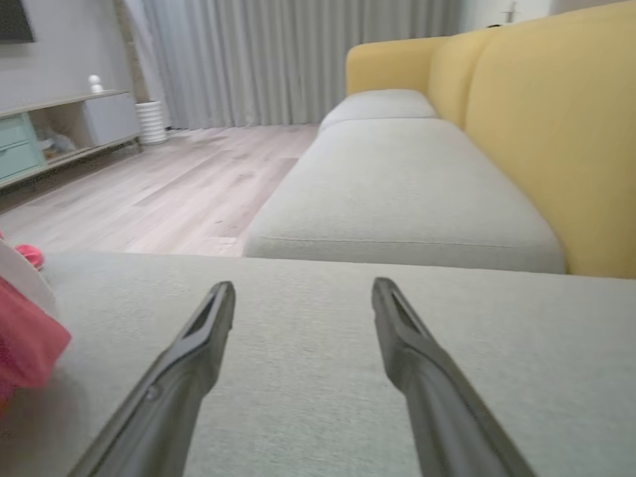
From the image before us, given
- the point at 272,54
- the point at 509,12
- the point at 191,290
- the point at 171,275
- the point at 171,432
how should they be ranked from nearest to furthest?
1. the point at 171,432
2. the point at 191,290
3. the point at 171,275
4. the point at 509,12
5. the point at 272,54

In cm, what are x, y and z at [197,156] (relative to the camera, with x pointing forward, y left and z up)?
(274.7, 97.3, 66.1)

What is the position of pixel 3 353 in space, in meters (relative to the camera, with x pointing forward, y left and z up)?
(0.193, 0.197, -0.071)

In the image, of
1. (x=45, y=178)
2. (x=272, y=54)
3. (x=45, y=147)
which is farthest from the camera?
(x=272, y=54)

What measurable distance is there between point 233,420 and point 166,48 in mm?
4290

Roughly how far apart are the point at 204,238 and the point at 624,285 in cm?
131.6

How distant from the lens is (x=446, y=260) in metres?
0.580

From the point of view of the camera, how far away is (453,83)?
1.645 metres

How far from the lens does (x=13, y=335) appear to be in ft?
0.610

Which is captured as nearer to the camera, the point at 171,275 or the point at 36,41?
the point at 171,275

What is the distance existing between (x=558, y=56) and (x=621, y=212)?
0.395 meters

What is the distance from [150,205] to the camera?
5.933ft

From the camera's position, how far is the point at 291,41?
135.63 inches

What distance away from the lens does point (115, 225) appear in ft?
5.229

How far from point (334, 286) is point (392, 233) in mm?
240

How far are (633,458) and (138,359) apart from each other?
38.1 cm

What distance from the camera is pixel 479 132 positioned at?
122.6 cm

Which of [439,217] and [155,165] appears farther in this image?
[155,165]

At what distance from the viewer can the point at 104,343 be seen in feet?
1.050

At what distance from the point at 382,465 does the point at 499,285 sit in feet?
0.844

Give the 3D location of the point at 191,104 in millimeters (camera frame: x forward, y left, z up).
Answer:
(3850, 1424, 1499)

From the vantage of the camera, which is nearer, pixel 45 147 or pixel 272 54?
pixel 45 147

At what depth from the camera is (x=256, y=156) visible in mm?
2576
